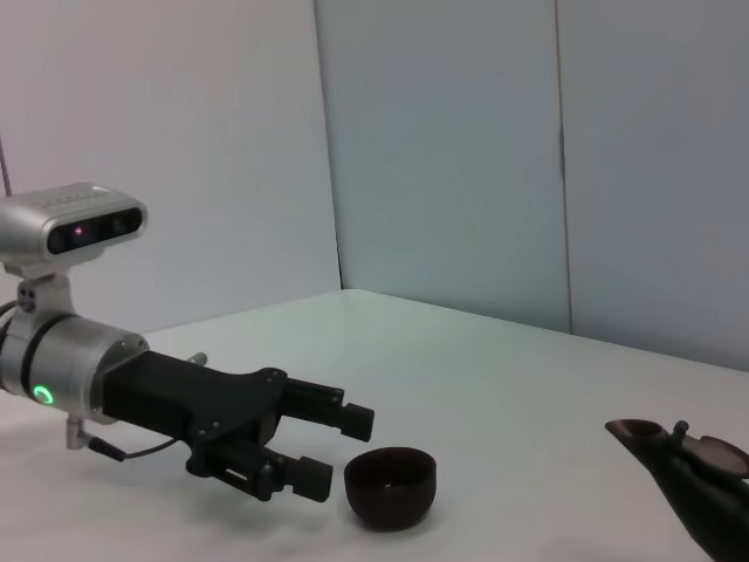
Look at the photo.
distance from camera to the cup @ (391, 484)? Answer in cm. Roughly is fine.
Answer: 41 cm
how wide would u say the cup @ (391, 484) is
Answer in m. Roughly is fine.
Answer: 0.05 m
